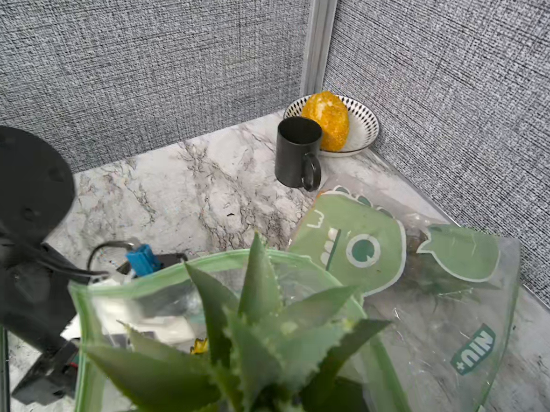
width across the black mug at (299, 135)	7.7 centimetres.
